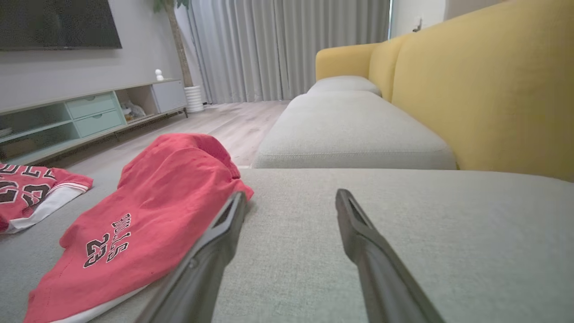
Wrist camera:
Comparing the surface at column 236, row 146 with the surface at column 438, row 204, the nearer to the camera is the surface at column 438, row 204.
The range from the camera to the surface at column 137, row 127 is 271 cm.
The surface at column 425, row 189 appears at a camera distance of 32 cm.
The surface at column 98, row 296 is at a depth of 19 cm.
The z-distance from the camera to the surface at column 200, row 305 is 6 cm.
The range from the camera to the surface at column 138, row 170 is 28 cm.
